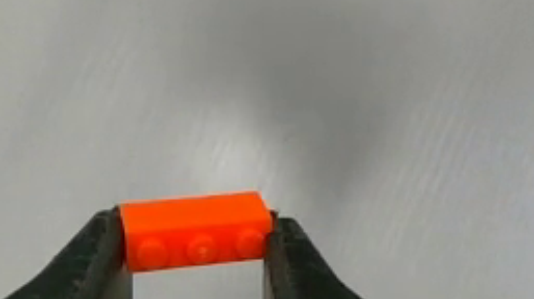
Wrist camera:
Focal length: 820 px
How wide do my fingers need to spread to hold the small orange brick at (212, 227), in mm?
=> 11
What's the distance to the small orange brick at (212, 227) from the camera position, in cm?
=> 13.0
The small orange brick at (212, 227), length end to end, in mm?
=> 23
